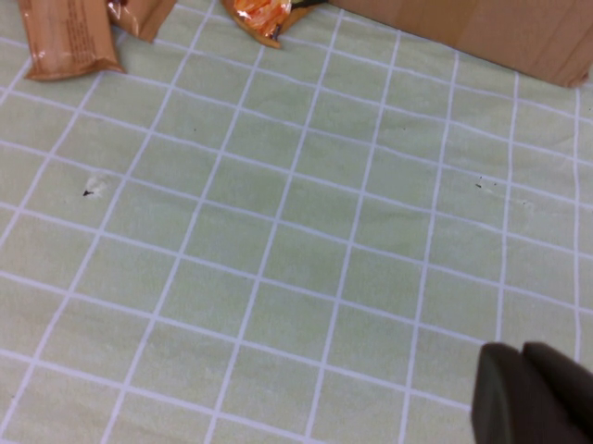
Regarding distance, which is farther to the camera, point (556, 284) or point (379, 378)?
point (556, 284)

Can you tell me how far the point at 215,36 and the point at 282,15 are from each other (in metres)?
0.052

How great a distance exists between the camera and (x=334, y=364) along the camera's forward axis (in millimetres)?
316

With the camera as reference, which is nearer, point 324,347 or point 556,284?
point 324,347

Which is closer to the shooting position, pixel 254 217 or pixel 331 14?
pixel 254 217

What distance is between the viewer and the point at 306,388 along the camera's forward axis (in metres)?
0.307

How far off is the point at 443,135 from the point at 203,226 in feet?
0.616

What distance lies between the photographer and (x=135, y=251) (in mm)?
331

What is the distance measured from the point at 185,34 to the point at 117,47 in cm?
5.1

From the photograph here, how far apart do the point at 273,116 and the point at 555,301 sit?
8.73 inches

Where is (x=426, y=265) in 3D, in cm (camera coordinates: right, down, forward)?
(8.3, 1.9, 35.5)

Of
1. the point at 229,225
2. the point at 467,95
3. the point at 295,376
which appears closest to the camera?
the point at 295,376

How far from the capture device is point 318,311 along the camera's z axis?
330 mm

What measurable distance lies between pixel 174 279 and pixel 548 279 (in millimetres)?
234

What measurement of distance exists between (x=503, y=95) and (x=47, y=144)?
33.0cm

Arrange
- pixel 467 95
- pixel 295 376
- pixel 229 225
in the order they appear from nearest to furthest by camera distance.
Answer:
pixel 295 376
pixel 229 225
pixel 467 95

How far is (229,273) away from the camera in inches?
13.12

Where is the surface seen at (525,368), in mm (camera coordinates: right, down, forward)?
(41, 24, 102)

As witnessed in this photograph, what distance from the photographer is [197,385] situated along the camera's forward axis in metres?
0.300

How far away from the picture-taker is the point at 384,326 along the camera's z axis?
0.331m

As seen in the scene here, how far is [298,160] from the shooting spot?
0.380 metres

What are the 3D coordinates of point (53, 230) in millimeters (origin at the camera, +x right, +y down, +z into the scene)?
(-141, -3, 331)

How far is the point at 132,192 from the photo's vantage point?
350 millimetres
